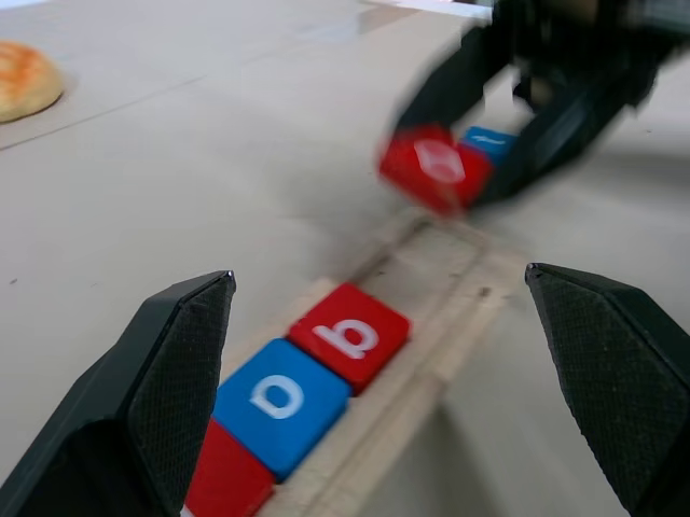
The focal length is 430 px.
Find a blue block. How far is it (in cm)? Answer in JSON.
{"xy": [281, 401], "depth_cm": 12.0}
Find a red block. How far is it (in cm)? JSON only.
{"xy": [350, 331], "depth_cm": 14.0}
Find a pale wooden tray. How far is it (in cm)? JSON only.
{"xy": [437, 271], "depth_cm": 17.6}
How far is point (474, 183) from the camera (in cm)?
13.2
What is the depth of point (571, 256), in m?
0.187
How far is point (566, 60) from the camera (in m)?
0.157
